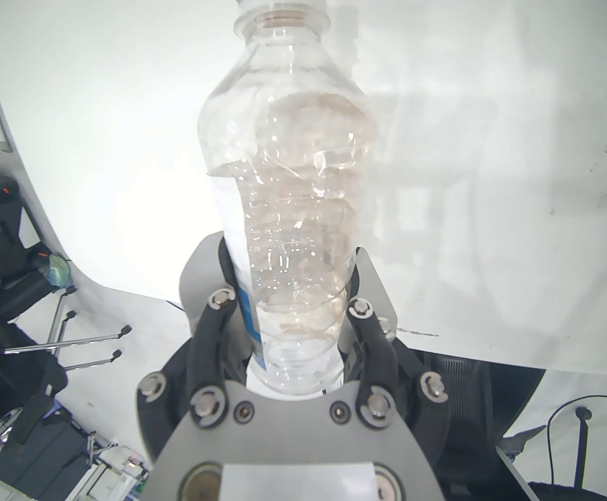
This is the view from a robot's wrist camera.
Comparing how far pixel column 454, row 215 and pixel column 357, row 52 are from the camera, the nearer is pixel column 357, row 52.
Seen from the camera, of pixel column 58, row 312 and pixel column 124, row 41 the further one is pixel column 58, row 312.
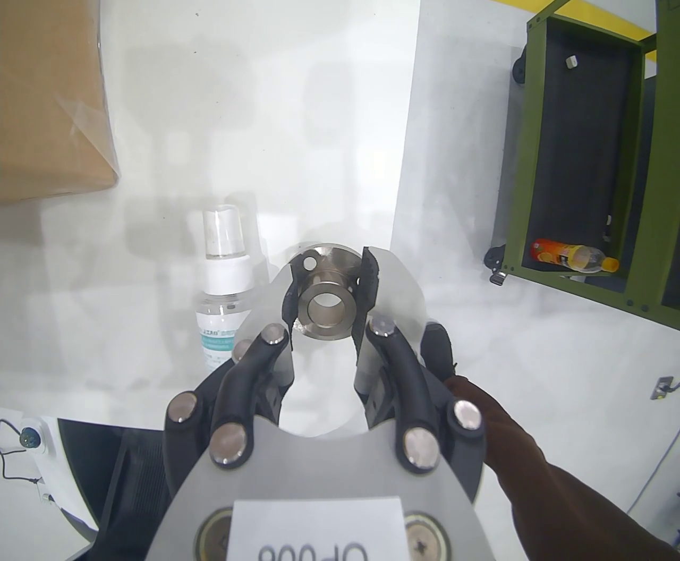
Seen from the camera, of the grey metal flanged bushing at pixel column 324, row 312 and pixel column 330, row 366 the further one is pixel column 330, row 366.
